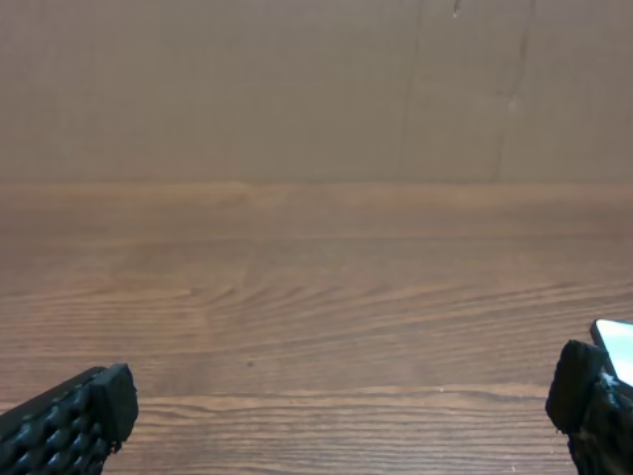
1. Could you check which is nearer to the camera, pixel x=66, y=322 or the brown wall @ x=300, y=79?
Pixel x=66, y=322 and the brown wall @ x=300, y=79 differ in depth, and the closer of them is pixel x=66, y=322.
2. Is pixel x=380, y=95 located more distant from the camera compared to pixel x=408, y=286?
yep
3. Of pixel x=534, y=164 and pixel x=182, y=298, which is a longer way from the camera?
In this photo, of pixel x=534, y=164 and pixel x=182, y=298, the more distant one is pixel x=534, y=164.
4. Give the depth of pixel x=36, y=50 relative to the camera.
In camera coordinates, pixel x=36, y=50 has a depth of 53.2 cm.
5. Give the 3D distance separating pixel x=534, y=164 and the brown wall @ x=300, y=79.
Straight-line distance, pixel x=534, y=164 to the brown wall @ x=300, y=79: 36.3 cm.
